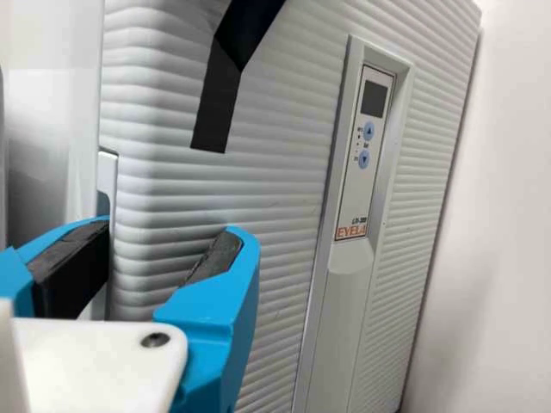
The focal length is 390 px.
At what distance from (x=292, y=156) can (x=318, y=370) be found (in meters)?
0.136

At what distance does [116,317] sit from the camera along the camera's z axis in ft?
0.467

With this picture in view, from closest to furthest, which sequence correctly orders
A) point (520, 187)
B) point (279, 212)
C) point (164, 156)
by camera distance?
1. point (164, 156)
2. point (279, 212)
3. point (520, 187)

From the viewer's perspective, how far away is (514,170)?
26.2 centimetres

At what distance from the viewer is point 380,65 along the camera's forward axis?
0.206m

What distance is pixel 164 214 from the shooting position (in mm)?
141

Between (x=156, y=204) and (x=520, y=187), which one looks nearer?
(x=156, y=204)

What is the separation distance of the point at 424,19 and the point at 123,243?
7.80 inches

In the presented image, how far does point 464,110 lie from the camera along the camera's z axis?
28.2cm

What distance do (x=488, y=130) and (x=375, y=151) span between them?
105 mm

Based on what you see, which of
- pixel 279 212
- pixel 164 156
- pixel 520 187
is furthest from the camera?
pixel 520 187

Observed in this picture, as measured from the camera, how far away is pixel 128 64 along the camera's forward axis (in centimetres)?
12.7

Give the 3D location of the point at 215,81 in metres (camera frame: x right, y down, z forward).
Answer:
(-0.022, -0.045, 0.142)

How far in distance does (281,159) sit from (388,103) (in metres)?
0.086

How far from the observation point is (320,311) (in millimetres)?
223

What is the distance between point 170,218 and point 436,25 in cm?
19.1

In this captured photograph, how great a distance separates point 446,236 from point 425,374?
0.115m

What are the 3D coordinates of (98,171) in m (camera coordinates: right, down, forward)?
(-0.062, -0.012, 0.138)

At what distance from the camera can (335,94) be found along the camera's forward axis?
0.188 m

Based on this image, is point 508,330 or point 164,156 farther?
point 508,330

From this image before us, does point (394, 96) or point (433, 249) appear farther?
point (433, 249)

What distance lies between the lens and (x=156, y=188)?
0.448 ft

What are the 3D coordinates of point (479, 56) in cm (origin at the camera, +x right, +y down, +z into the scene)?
(14.3, -10.4, 27.2)
